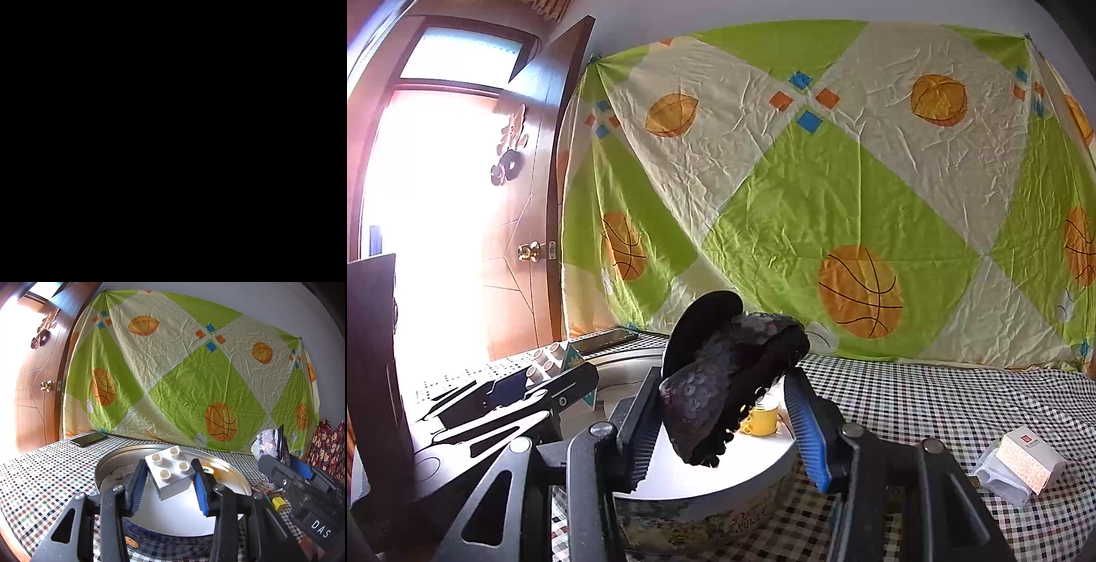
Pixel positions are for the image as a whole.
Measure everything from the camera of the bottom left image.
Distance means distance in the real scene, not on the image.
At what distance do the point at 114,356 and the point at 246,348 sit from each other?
1.936ft

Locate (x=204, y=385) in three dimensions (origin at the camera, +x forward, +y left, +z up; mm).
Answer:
(477, -139, 171)

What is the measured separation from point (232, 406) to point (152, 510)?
0.474 meters

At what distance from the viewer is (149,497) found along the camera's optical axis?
21.8cm

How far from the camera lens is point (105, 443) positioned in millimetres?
444

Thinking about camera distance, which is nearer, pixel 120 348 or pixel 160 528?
pixel 160 528

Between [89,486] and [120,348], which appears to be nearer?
[89,486]

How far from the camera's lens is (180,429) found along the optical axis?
542 mm

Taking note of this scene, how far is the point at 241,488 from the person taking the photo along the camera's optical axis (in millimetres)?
201

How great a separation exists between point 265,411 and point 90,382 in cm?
80.4

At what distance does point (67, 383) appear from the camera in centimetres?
46.2

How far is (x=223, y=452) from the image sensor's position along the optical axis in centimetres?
54.7

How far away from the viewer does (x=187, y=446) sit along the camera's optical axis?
56.7 centimetres

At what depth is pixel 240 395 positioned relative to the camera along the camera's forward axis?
479 mm

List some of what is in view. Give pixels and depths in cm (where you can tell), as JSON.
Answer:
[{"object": "checked tablecloth", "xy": [43, 476]}, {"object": "bedsheet", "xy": [183, 374], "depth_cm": 47.5}, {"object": "wooden door", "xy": [37, 385]}]

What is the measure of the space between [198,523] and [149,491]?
11.4cm

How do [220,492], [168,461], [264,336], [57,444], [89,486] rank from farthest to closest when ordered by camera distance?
[264,336]
[57,444]
[89,486]
[168,461]
[220,492]

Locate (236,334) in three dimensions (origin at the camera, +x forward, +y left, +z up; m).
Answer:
(0.423, -0.311, 0.433)
